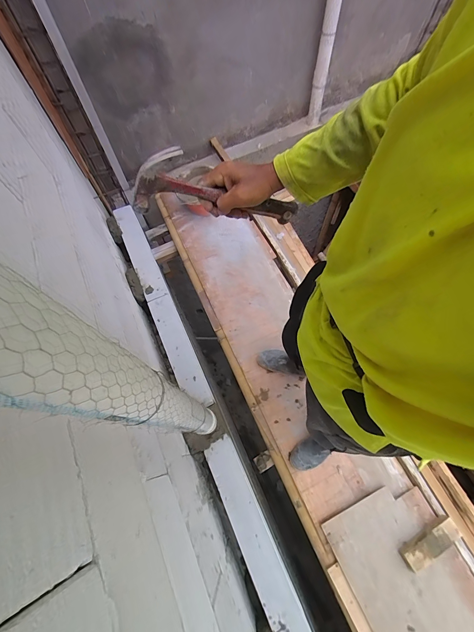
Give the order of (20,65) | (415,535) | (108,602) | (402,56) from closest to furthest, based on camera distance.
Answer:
(108,602), (415,535), (20,65), (402,56)

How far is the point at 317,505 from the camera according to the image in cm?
108.9

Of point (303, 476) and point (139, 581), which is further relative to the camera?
point (303, 476)

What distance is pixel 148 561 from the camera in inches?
17.28

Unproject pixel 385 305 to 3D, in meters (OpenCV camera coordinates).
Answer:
(0.118, -0.008, 0.230)

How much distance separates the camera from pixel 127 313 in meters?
1.07

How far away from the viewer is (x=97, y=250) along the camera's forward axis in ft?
3.72

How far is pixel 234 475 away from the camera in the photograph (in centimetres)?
103.1

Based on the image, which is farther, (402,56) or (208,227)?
(402,56)

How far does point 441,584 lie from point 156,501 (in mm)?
1109

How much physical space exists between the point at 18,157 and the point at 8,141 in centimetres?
4.3

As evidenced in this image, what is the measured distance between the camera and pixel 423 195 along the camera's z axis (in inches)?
6.87

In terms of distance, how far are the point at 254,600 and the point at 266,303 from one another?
1.11 metres

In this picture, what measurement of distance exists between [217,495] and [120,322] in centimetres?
77.4

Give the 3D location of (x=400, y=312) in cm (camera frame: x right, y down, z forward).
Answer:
(12.1, -0.3, 21.5)

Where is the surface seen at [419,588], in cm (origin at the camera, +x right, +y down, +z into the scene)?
(59.5, 88.9, 95.3)

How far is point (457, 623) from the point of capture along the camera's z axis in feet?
3.18

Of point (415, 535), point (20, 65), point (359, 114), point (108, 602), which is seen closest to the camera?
point (108, 602)

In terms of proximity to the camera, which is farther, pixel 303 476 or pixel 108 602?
pixel 303 476

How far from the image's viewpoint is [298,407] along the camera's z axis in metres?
1.22

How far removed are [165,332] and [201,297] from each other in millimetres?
269

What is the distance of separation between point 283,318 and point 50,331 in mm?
1242

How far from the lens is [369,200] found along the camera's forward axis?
24.8 centimetres
